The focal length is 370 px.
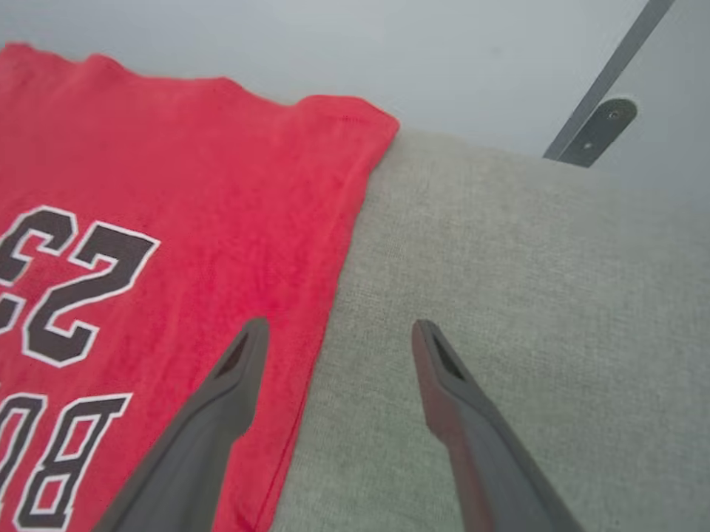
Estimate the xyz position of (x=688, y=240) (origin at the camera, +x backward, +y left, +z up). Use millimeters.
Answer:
(-237, -213, 16)

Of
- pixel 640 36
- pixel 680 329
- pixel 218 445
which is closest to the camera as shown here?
pixel 218 445

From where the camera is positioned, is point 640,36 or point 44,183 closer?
point 44,183

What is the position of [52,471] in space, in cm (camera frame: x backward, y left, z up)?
(-15.3, 14.3, -9.7)

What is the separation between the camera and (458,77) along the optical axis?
0.413 metres

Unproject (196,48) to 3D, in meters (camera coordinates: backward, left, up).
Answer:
(-0.469, 0.202, 0.278)

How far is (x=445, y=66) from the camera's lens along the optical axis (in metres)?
0.407

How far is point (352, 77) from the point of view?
1.471ft

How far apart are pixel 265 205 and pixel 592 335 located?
0.202 meters

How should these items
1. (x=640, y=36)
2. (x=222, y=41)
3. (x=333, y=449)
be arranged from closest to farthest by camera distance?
(x=333, y=449) → (x=640, y=36) → (x=222, y=41)

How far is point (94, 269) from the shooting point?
0.664 feet

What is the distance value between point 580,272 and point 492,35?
10.69 inches

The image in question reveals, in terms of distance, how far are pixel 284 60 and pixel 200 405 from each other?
0.474m

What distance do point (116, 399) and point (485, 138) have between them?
18.37 inches

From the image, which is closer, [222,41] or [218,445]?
[218,445]

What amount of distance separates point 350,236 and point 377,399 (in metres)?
0.095

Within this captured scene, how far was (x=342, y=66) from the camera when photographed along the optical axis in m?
0.438

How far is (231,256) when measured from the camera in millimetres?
209

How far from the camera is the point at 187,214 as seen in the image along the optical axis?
0.734ft

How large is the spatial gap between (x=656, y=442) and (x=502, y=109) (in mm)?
368

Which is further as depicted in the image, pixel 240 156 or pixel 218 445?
pixel 240 156

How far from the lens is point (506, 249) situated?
0.222 metres

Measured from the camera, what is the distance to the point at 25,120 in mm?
267
